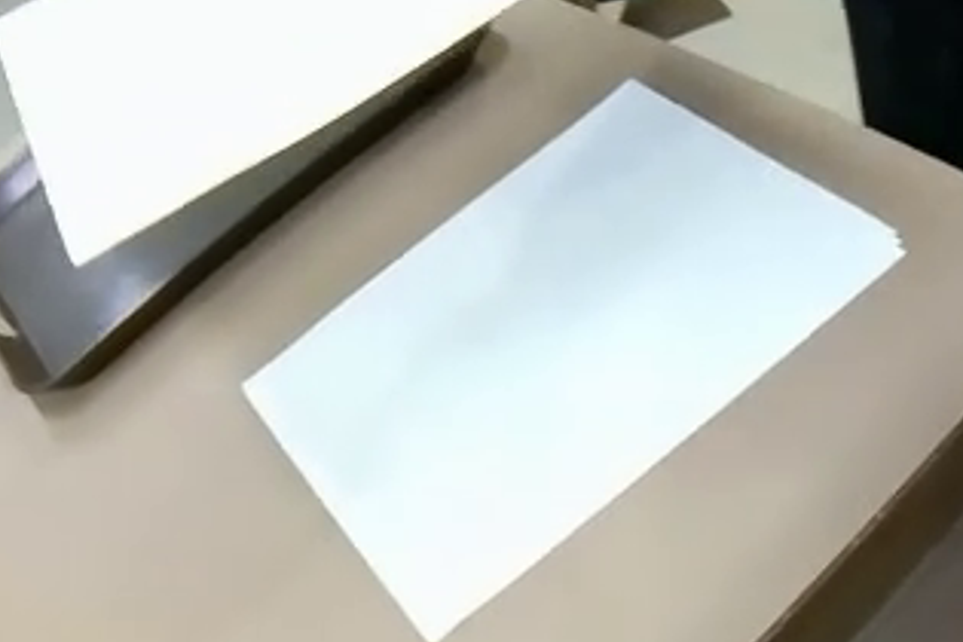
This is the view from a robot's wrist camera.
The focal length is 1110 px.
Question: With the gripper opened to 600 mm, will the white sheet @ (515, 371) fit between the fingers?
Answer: Yes

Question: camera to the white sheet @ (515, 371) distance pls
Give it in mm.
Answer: Around 548 mm

